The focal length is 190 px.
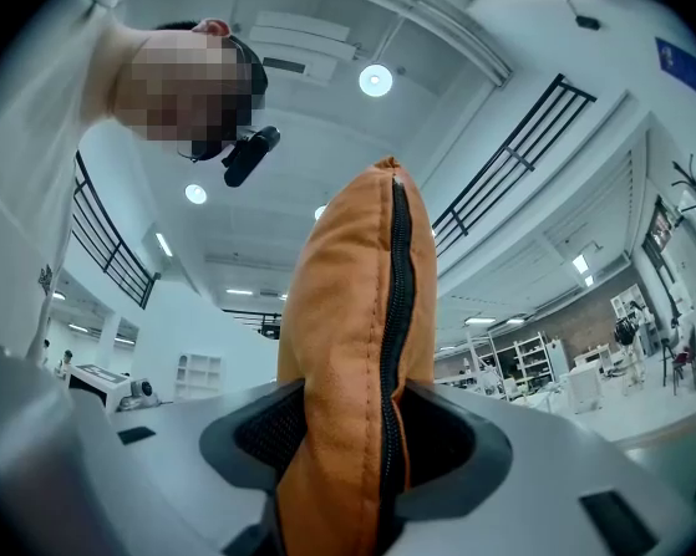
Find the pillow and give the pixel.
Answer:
[360,341]

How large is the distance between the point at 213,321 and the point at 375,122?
18.308 ft

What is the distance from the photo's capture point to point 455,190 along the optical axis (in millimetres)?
2874

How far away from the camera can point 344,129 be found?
11.839ft

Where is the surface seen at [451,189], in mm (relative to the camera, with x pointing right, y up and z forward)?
(1830, 1607, 2958)

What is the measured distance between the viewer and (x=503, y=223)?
5.744ft

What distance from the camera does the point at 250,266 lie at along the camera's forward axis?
7.020 m

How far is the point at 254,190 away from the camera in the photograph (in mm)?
4647

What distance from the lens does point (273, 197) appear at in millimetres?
4876

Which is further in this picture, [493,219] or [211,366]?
[211,366]

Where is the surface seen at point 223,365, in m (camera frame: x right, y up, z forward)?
(-2.563, -1.746, 3.245)

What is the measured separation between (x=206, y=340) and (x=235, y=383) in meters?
1.106

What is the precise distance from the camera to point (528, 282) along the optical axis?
9.805ft

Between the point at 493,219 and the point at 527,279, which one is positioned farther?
the point at 527,279

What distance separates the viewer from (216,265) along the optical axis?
22.155 ft

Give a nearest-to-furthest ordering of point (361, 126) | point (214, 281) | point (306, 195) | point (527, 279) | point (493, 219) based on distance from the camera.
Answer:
1. point (493, 219)
2. point (527, 279)
3. point (361, 126)
4. point (306, 195)
5. point (214, 281)

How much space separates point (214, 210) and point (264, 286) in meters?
4.013

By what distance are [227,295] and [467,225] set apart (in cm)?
989.1
